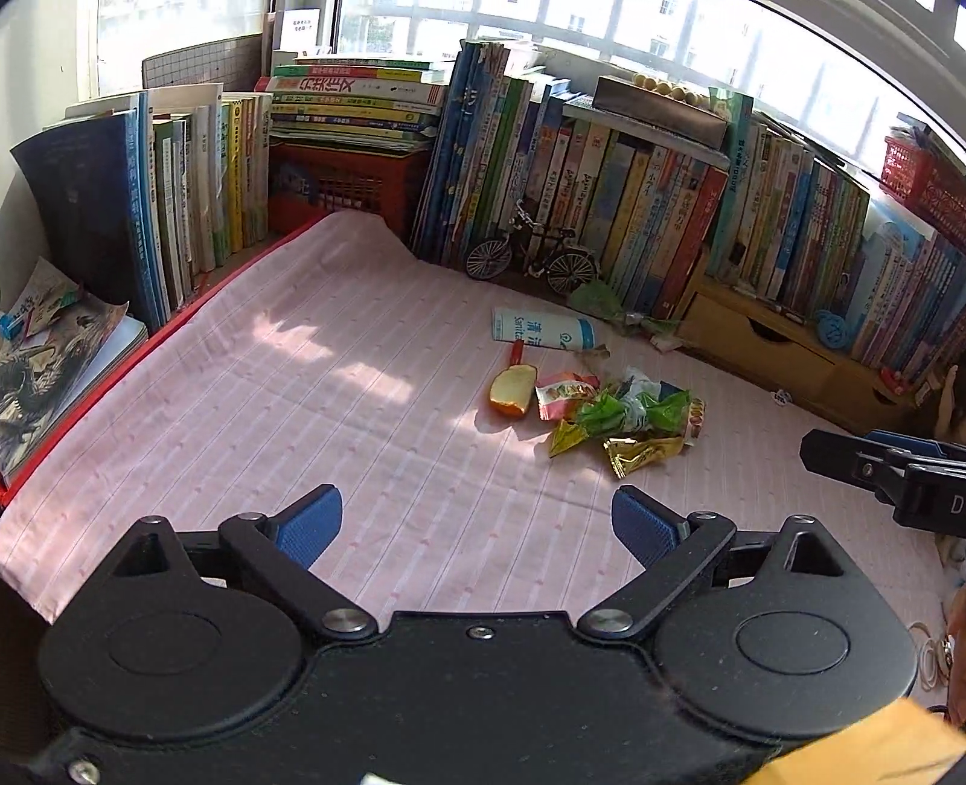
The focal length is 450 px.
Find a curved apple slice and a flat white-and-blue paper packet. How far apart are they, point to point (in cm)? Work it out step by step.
Curved apple slice: at (514, 391), depth ≈ 42.2 cm
Flat white-and-blue paper packet: at (544, 330), depth ≈ 50.7 cm
Offset across the image ≈ 7.9 cm
Depth offset = 50.7 − 42.2 = 8.5 cm
Total distance = √(offset across the image² + depth offset²) = √(7.9² + 8.5²) = 11.6 cm
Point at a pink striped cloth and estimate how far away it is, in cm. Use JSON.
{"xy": [302, 387], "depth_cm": 39.5}
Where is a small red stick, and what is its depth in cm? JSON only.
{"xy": [517, 352], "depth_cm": 47.3}
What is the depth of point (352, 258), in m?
0.532
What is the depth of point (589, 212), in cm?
53.6
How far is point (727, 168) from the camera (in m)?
0.421
